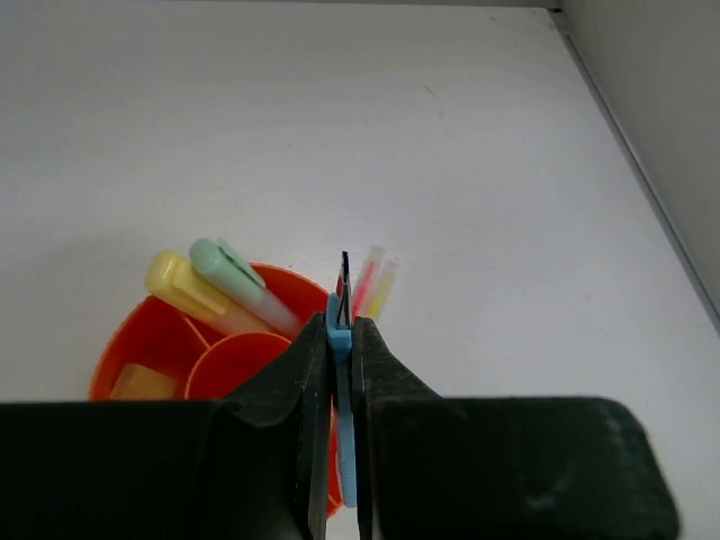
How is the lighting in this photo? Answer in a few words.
Rather dim, with a dark gripper

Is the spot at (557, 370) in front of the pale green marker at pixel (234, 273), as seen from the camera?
no

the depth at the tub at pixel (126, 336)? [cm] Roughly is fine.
about 23cm

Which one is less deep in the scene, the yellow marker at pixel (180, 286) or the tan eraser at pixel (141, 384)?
the yellow marker

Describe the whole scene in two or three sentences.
A black gripper holds a slim blue object above a pale surface. Beneath it is a round orange container with compartments, holding a yellow marker, a pale green one and a tan block. Thin pink and yellow items lie on the surface just beyond the container.

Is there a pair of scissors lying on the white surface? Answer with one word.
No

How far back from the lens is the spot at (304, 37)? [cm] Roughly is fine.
about 44cm

